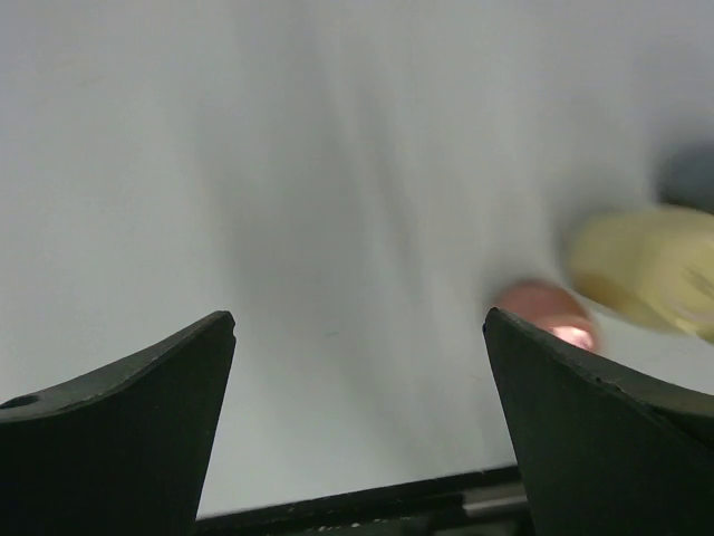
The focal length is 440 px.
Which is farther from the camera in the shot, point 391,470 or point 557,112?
point 391,470

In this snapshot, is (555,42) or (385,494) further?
(385,494)

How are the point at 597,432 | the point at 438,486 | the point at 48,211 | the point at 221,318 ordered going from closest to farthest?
1. the point at 597,432
2. the point at 221,318
3. the point at 438,486
4. the point at 48,211

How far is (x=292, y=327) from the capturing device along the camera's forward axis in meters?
0.39

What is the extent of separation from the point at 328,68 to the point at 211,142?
4.76 inches

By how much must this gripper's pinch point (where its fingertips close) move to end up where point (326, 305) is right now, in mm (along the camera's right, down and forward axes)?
(-30, 13, 229)

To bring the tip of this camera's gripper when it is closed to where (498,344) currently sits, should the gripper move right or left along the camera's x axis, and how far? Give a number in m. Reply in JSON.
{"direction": "right", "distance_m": 0.044}

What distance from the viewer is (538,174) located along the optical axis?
34.0 cm

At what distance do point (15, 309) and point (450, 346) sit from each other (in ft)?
1.41

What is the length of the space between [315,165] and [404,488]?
0.29m

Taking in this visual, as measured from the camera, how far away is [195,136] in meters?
0.39

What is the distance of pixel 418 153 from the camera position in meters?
0.35

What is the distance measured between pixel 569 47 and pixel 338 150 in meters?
0.19

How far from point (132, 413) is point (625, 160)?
363mm

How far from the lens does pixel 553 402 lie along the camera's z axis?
0.320 feet

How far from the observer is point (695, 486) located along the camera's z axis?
0.194ft

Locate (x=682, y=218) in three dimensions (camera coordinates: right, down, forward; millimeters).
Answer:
(183, -30, 246)

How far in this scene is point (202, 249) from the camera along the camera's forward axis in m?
0.39

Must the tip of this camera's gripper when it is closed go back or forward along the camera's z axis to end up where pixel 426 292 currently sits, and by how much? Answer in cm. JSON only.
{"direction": "forward", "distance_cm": 21.3}

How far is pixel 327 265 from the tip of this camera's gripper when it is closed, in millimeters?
229

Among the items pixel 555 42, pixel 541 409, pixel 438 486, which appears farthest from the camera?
pixel 438 486

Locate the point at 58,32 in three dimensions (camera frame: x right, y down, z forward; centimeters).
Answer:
(-28.2, -22.1, 40.1)

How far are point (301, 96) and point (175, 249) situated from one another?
0.583 ft

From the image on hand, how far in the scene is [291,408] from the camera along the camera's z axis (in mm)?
393

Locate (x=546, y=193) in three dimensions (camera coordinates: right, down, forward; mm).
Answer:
(144, -60, 340)

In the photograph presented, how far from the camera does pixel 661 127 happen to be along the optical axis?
322 mm
